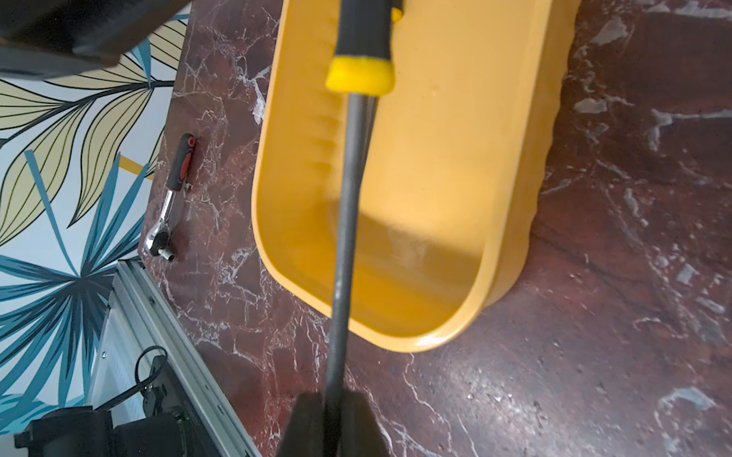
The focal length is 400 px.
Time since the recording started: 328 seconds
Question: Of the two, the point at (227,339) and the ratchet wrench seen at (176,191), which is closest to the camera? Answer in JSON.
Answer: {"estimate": "point at (227,339)"}

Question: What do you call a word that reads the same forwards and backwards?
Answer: A word that reads the same in both directions is called a palindrome.

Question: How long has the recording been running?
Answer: The recording has been running for 328 seconds.

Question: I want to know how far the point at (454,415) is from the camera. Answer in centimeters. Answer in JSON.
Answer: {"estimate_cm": 23.6}

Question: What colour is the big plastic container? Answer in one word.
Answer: Yellow

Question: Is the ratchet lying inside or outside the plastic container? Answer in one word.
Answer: Outside

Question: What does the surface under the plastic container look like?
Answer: It is a dark reddish-brown surface with pale, marble-like veins.

